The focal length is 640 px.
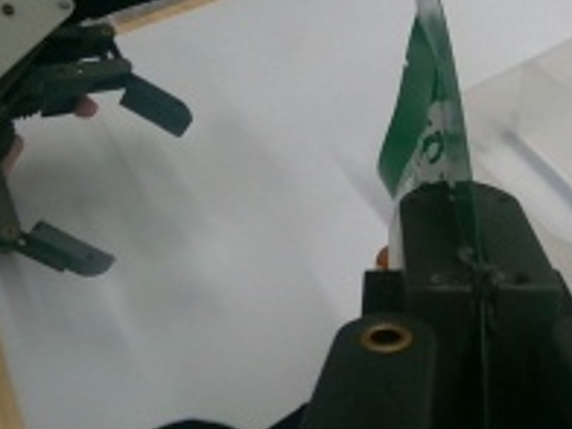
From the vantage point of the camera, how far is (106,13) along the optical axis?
148.1cm

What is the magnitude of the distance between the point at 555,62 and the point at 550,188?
0.082 metres

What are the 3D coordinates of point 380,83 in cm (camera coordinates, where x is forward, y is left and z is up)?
(46.2, -7.0, 9.7)

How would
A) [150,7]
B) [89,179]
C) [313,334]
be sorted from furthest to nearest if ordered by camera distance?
[150,7] → [89,179] → [313,334]

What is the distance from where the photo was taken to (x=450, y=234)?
0.312 feet

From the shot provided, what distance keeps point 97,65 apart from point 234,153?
11.0 cm

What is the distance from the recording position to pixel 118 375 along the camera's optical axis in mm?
366

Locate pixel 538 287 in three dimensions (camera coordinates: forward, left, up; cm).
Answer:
(7.6, -3.2, -0.9)

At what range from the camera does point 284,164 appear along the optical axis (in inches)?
16.98

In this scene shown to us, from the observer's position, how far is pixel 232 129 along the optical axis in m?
0.457

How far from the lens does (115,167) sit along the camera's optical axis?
453mm

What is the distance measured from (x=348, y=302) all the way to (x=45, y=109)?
0.650ft

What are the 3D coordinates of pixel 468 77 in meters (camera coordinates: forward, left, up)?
(0.455, -0.136, 0.102)

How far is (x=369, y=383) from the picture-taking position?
0.063m

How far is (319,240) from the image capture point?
0.393m

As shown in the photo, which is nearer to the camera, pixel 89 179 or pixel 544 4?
pixel 89 179

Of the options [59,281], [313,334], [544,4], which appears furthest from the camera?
[544,4]

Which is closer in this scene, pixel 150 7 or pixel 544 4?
pixel 544 4

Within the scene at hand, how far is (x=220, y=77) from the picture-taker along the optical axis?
0.491 m

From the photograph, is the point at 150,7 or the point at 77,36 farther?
the point at 150,7

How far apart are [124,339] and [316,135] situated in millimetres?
178

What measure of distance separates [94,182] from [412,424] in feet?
1.362

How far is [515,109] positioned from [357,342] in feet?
1.210
